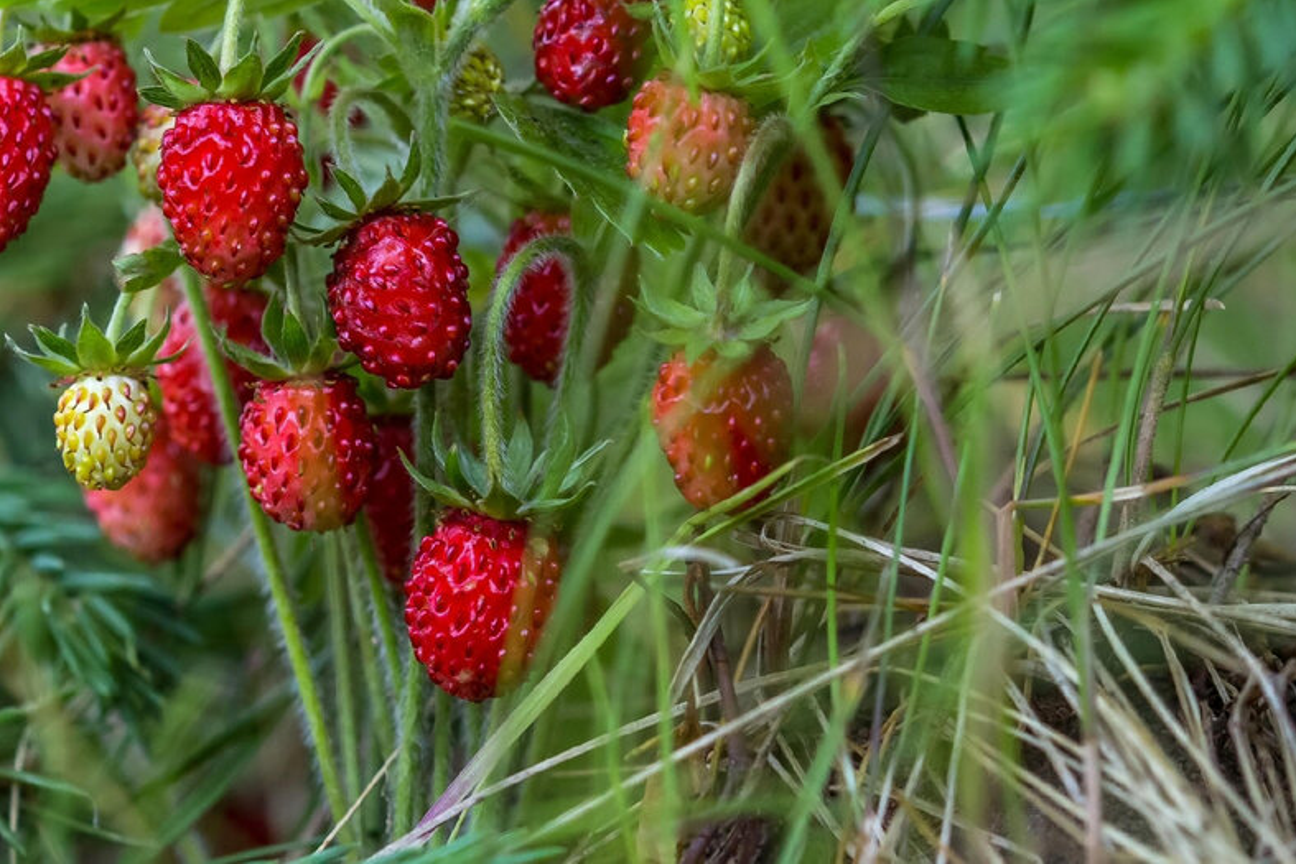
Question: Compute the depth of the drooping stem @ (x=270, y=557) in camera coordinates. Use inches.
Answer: Depth: 7.1 in.

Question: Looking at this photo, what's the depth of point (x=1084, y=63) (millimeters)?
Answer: Roughly 122 mm.

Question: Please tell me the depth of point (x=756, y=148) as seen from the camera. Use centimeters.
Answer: Roughly 16.1 cm.

